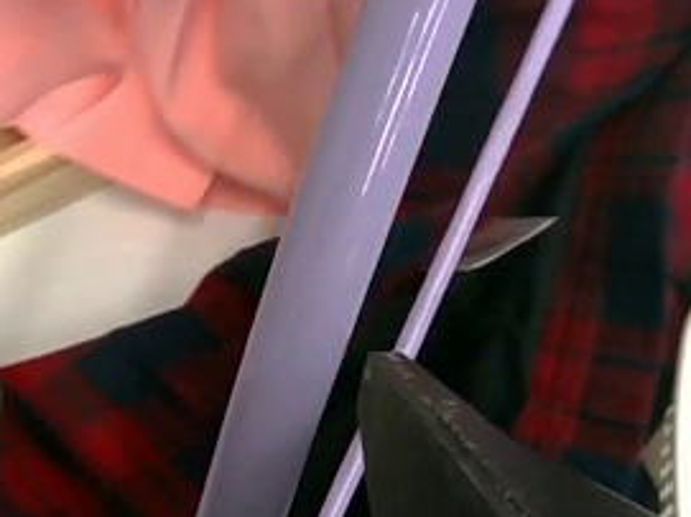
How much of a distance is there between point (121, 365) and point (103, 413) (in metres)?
0.027

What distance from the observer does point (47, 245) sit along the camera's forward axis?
0.576 meters

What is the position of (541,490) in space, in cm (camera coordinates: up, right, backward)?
(-2.3, 1.9, -9.9)

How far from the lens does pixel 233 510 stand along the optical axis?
148 mm

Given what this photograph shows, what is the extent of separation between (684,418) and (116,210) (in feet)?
1.081

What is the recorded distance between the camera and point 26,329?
535 millimetres

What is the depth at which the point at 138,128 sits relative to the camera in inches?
20.27

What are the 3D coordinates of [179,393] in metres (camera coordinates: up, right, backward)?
(-0.067, -0.080, -0.475)

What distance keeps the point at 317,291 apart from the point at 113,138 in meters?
0.395

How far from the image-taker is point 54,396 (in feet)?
1.526

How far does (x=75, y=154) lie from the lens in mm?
521

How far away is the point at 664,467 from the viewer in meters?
0.450

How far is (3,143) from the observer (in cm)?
58.0

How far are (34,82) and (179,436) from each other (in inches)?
8.28

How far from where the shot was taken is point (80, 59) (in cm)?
52.2

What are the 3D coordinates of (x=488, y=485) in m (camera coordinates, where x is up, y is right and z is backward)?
(-0.022, 0.014, -0.098)
